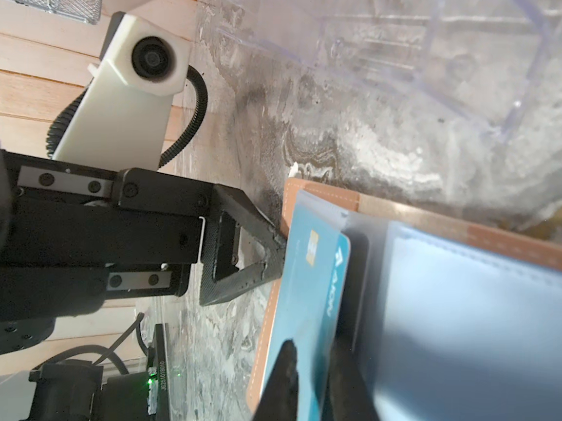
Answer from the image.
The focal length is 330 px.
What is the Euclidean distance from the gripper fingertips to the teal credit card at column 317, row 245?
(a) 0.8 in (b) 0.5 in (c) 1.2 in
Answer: c
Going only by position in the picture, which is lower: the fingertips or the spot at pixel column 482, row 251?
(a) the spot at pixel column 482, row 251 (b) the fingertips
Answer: b
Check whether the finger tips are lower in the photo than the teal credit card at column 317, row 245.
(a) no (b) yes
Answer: b
